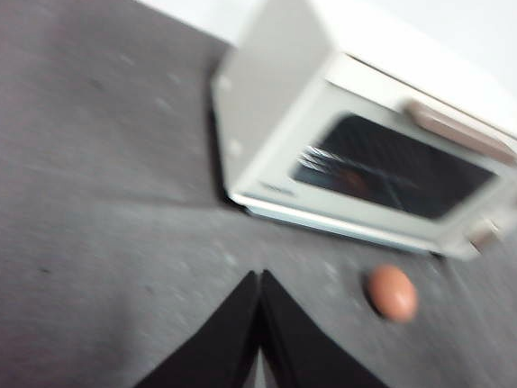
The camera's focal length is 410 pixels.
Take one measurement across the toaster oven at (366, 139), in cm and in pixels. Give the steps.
Physical span ≈ 41.6 cm
Edge pixels: (224, 58), (516, 225)
Span in pixels = √((516 − 224)² + (225 − 58)²) = 336 px
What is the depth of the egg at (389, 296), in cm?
45.8
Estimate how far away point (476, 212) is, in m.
0.485
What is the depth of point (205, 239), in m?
0.383
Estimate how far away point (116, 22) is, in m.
0.589
